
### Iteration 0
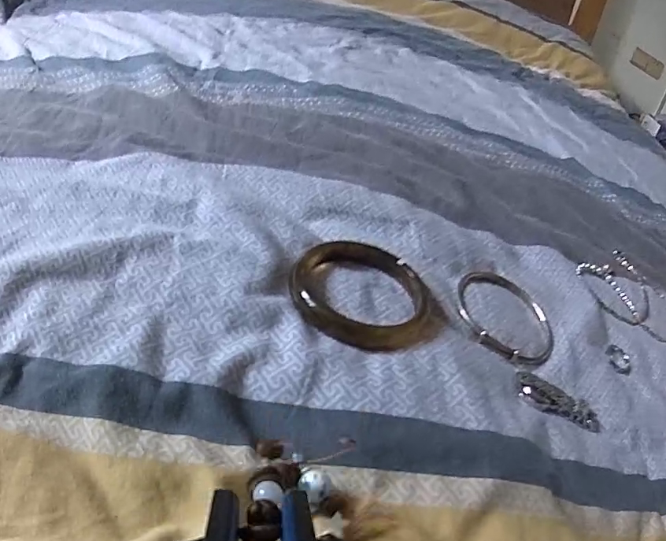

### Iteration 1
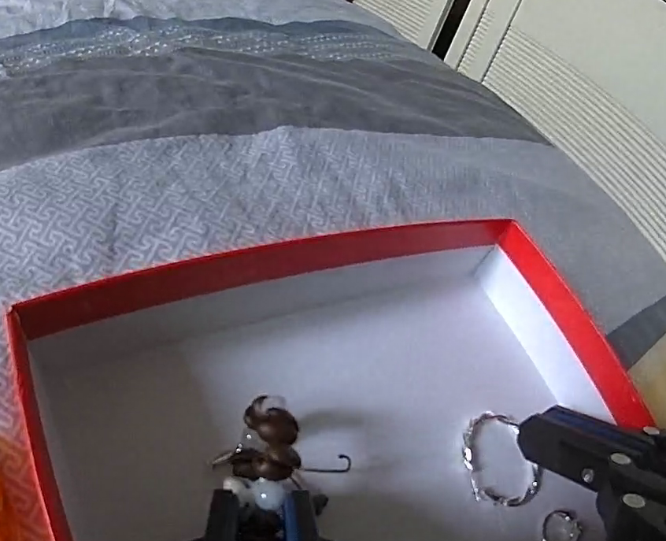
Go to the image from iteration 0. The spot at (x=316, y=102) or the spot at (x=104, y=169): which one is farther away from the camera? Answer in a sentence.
The spot at (x=316, y=102) lies farther out.
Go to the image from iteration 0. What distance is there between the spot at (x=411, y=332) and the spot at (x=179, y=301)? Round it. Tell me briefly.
Straight line: 11 centimetres.
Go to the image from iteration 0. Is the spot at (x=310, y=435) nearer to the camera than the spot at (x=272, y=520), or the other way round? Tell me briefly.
Closer: the spot at (x=272, y=520)
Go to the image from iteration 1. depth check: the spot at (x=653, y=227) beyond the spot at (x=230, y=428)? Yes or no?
Yes.
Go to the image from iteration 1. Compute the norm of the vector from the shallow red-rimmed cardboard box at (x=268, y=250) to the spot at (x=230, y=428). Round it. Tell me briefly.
approx 6 centimetres
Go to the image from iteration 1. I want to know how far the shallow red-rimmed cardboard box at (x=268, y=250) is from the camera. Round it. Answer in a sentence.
That's 15 centimetres.
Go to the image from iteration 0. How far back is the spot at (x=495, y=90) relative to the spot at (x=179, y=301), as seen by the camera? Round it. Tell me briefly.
52 centimetres behind.
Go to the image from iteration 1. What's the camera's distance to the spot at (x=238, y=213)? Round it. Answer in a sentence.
I'd say 21 centimetres.
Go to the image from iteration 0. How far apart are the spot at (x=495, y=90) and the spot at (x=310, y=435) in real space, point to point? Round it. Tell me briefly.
Just about 73 centimetres.
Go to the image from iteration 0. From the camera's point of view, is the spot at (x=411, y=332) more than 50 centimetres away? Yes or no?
No.
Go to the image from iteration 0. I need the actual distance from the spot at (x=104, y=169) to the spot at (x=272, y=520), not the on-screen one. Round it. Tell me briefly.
27 centimetres or so.
